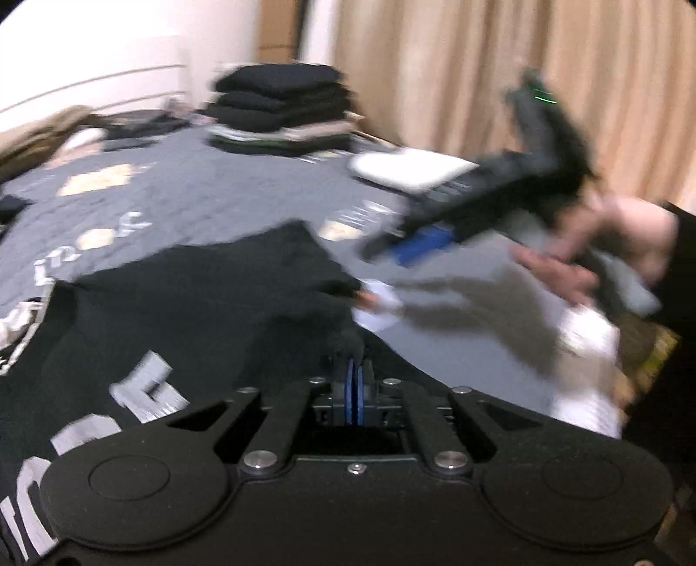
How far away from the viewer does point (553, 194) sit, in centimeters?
Close to 18.2 cm.
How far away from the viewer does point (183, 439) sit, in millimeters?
I'd estimate 62 mm.
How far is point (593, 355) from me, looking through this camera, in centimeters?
Looks like 26.5 cm.
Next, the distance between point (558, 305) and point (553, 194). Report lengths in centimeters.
19.6 cm
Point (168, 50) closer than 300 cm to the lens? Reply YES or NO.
YES.
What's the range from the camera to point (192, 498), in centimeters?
I'd say 4.5 cm.
